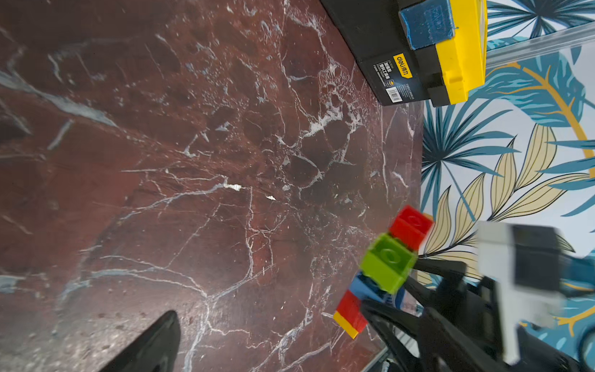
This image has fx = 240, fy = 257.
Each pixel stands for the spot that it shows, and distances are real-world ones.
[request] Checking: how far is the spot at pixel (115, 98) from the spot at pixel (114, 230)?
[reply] 8.9 cm
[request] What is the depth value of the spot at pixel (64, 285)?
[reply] 15.8 cm
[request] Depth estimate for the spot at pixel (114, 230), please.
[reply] 17.7 cm
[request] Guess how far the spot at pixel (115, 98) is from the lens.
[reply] 17.5 cm
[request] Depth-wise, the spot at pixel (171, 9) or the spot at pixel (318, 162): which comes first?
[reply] the spot at pixel (171, 9)
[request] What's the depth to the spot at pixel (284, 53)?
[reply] 30.1 cm
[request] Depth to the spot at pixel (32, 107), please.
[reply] 14.5 cm
